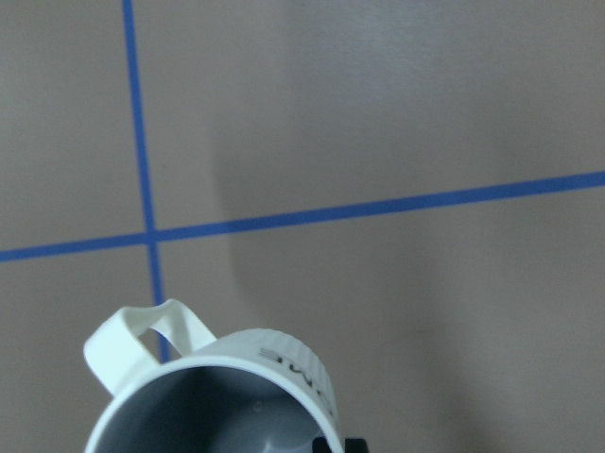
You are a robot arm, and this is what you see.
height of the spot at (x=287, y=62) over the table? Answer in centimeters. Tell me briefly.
Its height is 0.0 centimetres.
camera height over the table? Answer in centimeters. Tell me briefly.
It's 33.0 centimetres up.
